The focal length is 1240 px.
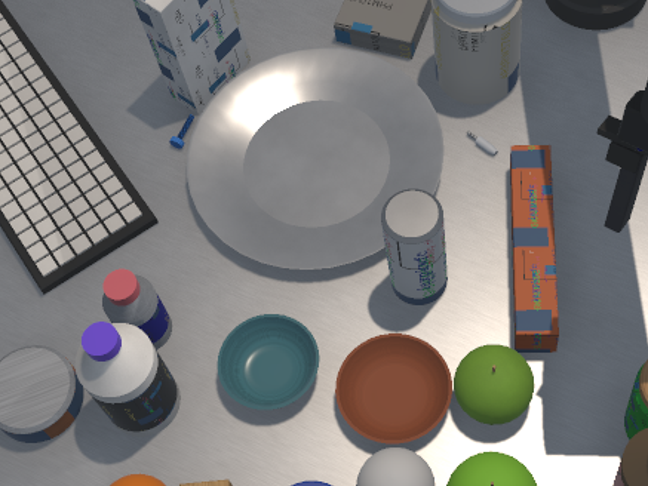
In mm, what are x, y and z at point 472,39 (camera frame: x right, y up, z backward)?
(137, 188, -1144)

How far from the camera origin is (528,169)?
1.157 meters

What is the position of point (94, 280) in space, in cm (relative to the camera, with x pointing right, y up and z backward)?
(-22.2, -3.7, -120.5)

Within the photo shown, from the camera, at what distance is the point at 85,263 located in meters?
1.202

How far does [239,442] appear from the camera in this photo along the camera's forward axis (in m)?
1.113

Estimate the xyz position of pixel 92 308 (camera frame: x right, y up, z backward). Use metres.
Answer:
(-0.221, -0.063, -1.191)

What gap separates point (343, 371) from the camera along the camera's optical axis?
1.109 metres

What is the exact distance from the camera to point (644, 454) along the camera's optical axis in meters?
0.943

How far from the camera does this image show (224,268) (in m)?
1.195

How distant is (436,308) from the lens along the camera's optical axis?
115.0 centimetres

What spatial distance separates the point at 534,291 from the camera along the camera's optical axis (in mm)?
1101

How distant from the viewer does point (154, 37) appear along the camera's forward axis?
3.903ft
